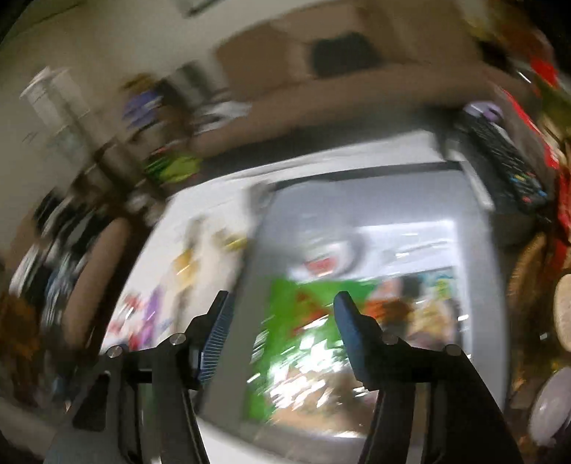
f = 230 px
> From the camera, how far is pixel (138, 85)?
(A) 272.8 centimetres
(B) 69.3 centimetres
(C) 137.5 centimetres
(C)
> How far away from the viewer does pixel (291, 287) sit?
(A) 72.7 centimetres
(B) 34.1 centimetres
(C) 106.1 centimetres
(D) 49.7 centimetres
(B)
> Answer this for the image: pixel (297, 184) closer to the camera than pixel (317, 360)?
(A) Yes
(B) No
(B)
